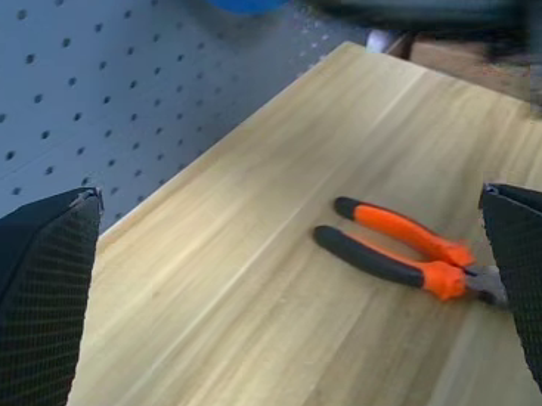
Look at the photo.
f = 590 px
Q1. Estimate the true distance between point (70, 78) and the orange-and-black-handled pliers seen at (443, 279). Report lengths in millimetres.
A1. 266 millimetres

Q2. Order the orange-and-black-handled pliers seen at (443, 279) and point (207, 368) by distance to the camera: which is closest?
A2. point (207, 368)

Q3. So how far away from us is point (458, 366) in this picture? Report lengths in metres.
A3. 0.36 metres

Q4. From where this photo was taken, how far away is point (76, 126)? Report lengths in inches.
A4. 13 inches

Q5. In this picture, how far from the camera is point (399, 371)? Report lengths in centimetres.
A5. 35 centimetres

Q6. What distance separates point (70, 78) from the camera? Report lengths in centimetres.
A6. 31 centimetres

